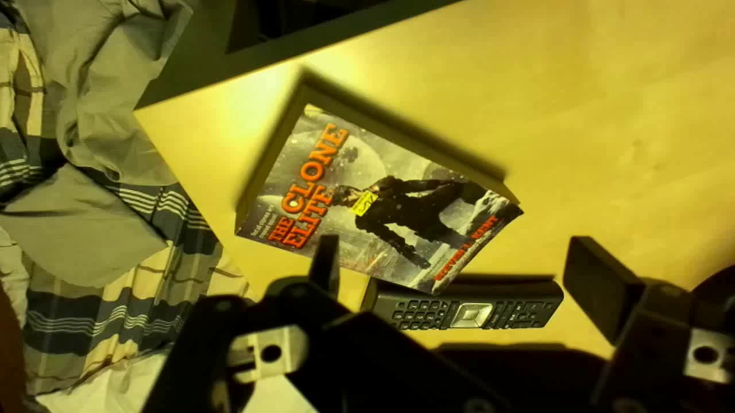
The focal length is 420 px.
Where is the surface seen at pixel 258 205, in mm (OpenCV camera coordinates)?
(-68, -2, 257)

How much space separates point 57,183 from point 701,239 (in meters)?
0.84

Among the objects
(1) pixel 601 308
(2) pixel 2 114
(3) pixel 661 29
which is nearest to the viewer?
(1) pixel 601 308

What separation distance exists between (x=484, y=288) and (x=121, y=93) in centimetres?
53.5

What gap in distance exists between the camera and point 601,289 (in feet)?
0.44

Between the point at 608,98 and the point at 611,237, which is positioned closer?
the point at 608,98

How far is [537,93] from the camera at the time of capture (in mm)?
285

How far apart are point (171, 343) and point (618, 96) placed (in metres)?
0.95

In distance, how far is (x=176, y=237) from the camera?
0.76m

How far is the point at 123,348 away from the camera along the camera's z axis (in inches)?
35.81

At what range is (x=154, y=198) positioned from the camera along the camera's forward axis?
0.71 m

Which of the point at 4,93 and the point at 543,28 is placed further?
the point at 4,93

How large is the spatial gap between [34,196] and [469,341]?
0.67 metres

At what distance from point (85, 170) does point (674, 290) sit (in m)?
0.76

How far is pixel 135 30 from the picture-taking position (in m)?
0.56

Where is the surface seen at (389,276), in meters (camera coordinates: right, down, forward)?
(0.015, 0.051, 0.320)

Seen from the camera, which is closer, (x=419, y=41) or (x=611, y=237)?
(x=419, y=41)

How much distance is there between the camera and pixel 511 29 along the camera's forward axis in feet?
0.84

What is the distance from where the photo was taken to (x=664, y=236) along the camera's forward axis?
404 mm

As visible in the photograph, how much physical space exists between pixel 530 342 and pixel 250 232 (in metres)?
0.35

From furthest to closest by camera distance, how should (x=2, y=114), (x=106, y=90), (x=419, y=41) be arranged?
1. (x=2, y=114)
2. (x=106, y=90)
3. (x=419, y=41)

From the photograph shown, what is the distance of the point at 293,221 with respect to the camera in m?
0.27

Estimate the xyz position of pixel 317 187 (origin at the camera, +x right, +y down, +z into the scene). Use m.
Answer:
(-0.032, -0.013, 0.256)
